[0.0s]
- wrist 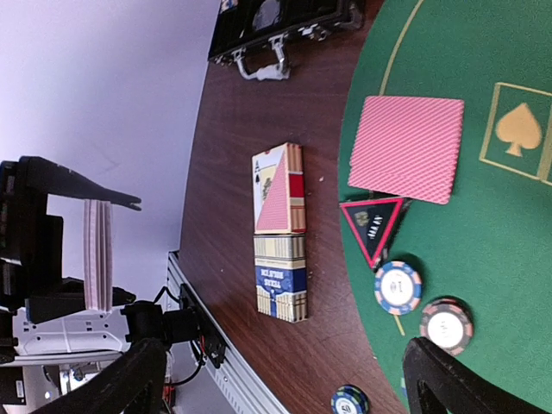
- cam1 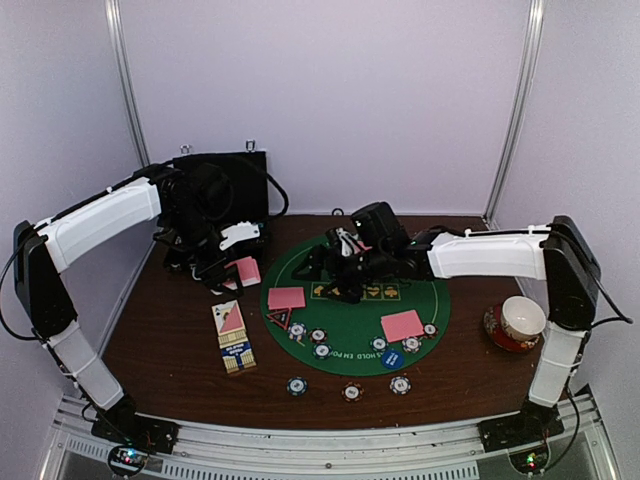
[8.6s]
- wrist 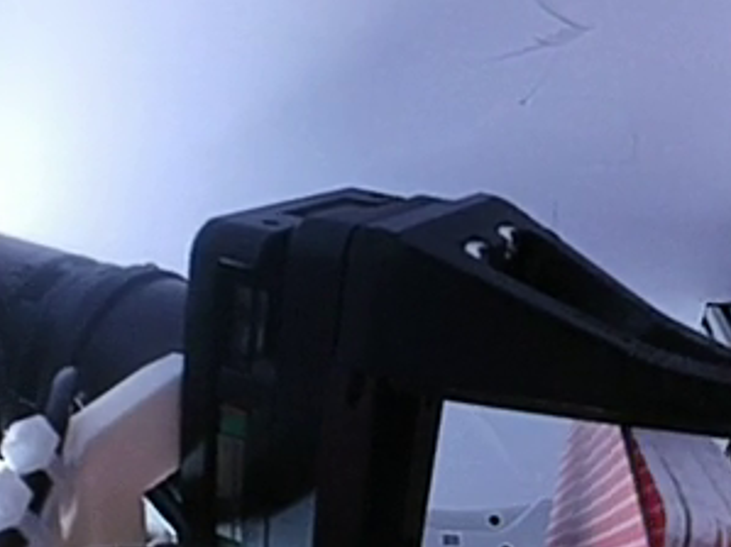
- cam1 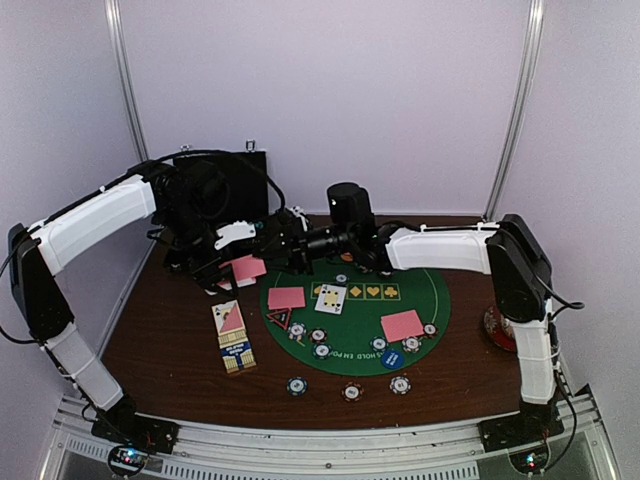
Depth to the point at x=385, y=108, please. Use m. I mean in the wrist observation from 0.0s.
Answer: 0.218 m.
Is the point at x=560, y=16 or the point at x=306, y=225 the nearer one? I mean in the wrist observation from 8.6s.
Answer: The point at x=306, y=225.
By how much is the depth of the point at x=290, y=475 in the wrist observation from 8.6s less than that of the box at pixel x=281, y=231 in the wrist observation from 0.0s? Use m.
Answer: 0.170 m.
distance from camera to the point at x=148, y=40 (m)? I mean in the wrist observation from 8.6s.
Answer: 0.547 m.
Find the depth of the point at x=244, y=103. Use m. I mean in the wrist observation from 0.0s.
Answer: 0.404 m.
